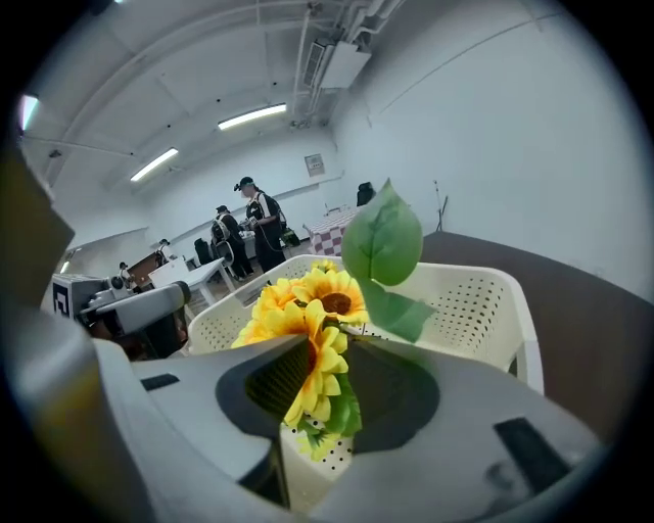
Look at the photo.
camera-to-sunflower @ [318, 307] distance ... 0.4 feet
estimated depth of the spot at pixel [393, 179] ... 7.1 feet
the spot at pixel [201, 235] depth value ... 11.5 feet
